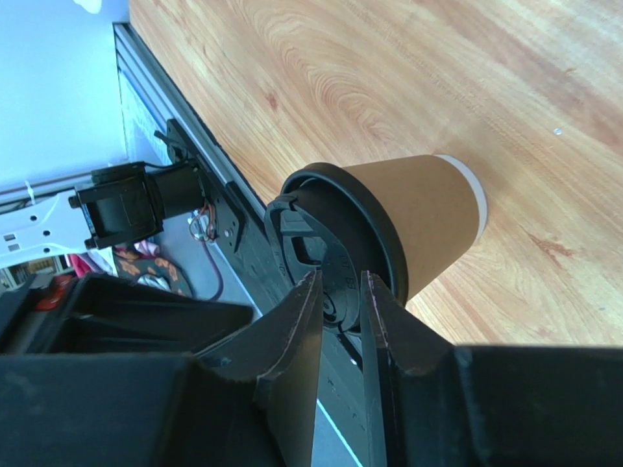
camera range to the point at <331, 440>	0.509 meters
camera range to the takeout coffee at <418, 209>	0.194 meters
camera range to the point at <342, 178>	0.185 meters
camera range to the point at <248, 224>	0.497 meters
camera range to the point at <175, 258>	0.816 meters
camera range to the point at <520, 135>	0.203 meters
